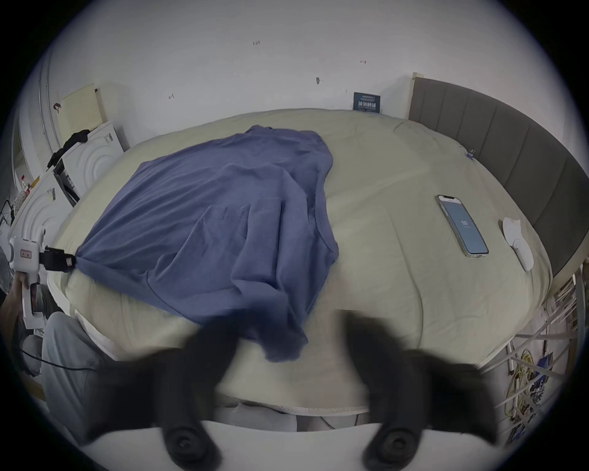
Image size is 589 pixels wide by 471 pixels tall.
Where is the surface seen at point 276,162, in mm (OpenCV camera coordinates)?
(-35, -144, 321)

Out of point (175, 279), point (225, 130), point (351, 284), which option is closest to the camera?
point (351, 284)

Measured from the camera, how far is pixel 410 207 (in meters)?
0.247

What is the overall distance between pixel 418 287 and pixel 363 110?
1.126 meters

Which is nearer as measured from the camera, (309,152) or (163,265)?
(163,265)

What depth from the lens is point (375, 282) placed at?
0.175 metres

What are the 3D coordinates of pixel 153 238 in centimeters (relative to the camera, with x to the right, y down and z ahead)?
(-25.3, 0.5, 24.6)

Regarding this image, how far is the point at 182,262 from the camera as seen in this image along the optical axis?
21.7cm

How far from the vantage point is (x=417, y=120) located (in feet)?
2.184

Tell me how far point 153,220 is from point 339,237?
348mm

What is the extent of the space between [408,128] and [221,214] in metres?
0.786

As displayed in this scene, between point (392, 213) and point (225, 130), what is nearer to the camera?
point (392, 213)

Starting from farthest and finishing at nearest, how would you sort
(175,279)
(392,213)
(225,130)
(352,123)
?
(225,130) → (352,123) → (392,213) → (175,279)

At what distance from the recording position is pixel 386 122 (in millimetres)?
596

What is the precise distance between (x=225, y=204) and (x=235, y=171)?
9.4 centimetres

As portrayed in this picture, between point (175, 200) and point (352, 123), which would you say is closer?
point (175, 200)

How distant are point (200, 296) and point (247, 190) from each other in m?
0.198

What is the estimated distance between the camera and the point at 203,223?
259 millimetres

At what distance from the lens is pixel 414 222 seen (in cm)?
22.8

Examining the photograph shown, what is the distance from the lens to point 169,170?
0.384 m

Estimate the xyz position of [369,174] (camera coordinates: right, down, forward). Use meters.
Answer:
(0.146, -0.121, 0.307)

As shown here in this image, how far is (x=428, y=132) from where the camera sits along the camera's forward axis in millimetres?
529

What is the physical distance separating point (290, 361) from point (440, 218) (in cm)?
31.3
